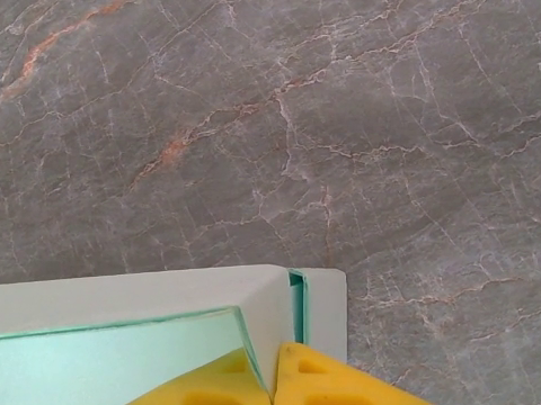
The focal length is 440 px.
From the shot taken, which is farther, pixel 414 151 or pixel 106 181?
pixel 106 181

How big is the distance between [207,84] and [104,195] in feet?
0.27

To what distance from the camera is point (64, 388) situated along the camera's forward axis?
0.348ft

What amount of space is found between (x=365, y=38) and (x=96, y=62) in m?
0.15

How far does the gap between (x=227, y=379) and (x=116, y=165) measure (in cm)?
18.8

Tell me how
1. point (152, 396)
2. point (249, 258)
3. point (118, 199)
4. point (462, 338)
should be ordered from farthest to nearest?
point (118, 199), point (249, 258), point (462, 338), point (152, 396)

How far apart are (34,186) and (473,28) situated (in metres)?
0.25

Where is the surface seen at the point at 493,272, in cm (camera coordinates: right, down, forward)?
(9.6, 3.0, 18.7)

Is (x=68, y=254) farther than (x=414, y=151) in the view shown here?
Yes

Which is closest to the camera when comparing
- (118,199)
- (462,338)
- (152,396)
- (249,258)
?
(152,396)

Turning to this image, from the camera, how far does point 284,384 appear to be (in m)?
0.07

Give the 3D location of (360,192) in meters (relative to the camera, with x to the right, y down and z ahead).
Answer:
(0.042, -0.004, 0.206)

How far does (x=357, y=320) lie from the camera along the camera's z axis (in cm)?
19.8

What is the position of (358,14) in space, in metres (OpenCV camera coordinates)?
(0.045, -0.095, 0.220)

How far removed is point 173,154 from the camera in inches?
9.16

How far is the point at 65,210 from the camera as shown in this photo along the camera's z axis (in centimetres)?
24.3

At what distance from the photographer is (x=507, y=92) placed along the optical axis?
19.7 cm

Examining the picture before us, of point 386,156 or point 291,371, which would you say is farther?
point 386,156

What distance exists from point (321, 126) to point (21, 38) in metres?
0.20

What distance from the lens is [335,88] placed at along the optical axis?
0.712ft

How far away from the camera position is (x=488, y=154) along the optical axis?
0.639ft

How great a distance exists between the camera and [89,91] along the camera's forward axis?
0.826 feet

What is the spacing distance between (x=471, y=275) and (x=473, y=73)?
3.66 inches
